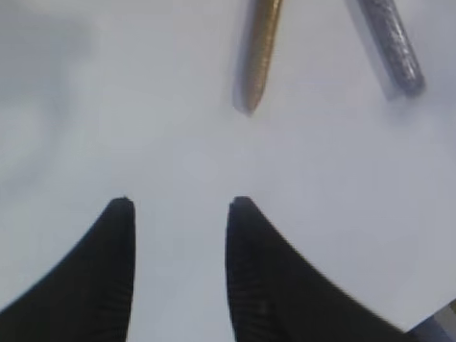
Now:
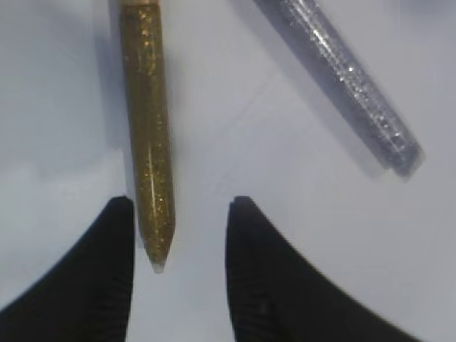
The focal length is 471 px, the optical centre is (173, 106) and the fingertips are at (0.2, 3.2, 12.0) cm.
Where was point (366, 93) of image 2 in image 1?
[397, 30]
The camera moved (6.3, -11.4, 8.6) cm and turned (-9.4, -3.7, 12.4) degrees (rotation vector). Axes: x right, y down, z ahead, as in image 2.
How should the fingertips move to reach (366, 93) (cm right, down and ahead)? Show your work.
Match in image 1: (397, 30)
Lens distortion: small
Without the rotation = (397, 30) rotated by (9.4, 3.7, -12.4) degrees = (416, -111)
Shift in y = -111 - 93 = -204 px
Pixels from centre = -111 - 106 = -217 px
Depth = (focal length * move down - pixels from centre * move ahead) / shift = (471 * (-11.4) - (-217) * 8.6) / (-204) = (-5369.4 - (-1866.2)) / (-204) = -3503.2 / (-204) = 17.2 cm
Right of the camera = (x - centre x) * depth / focal length = (366 - 173) * 17.2 / 471 = 7.0 cm
Down from the camera = (y - centre y) * depth / focal length = (93 - 106) * 17.2 / 471 = -0.5 cm
Offset = (right, down, depth) - fingertips = (7.0, -0.5, 17.2) - (0.2, 3.2, 12.0) = (6.8, -3.7, 5.2) cm
Would closing now pinch that exact spot? no
